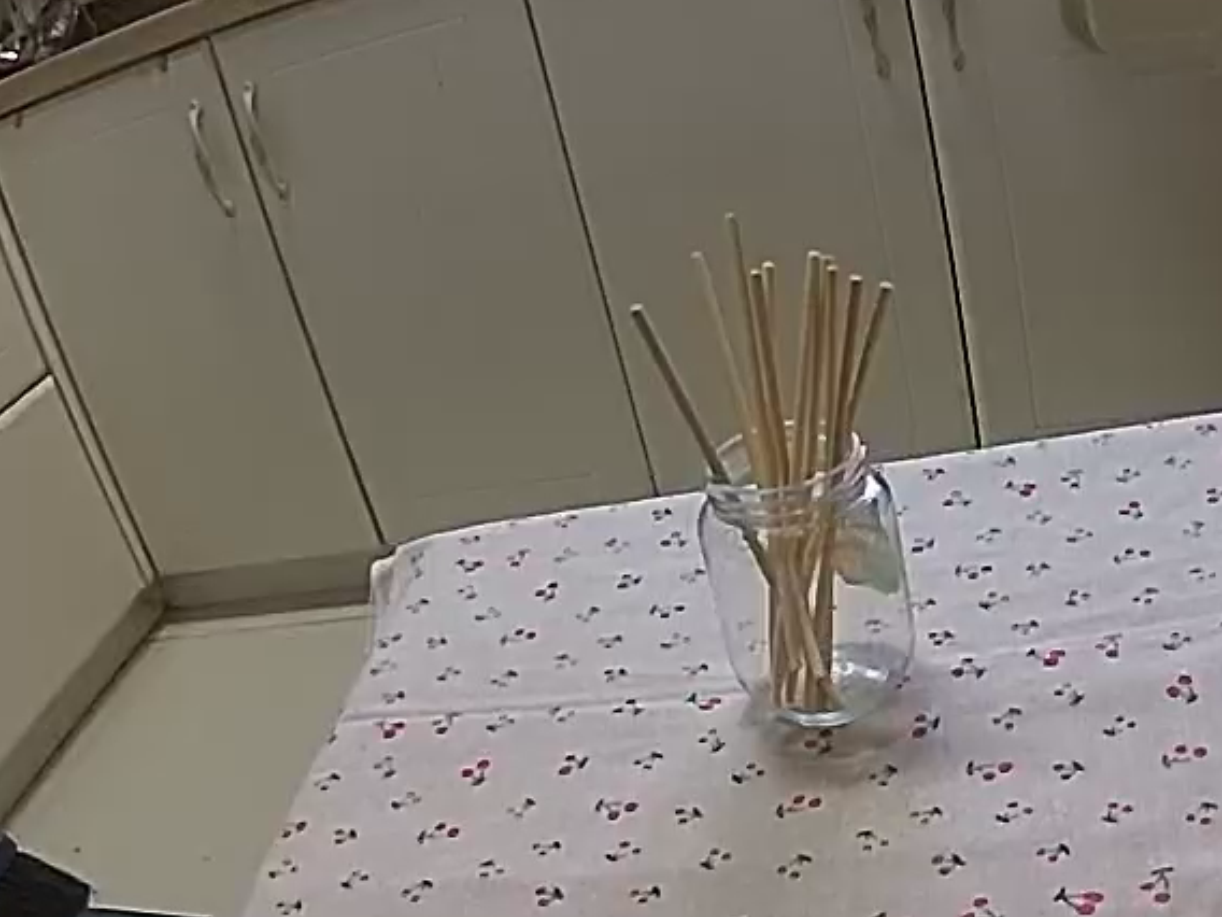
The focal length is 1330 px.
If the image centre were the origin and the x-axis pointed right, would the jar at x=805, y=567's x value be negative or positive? positive
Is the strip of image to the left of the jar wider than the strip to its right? yes
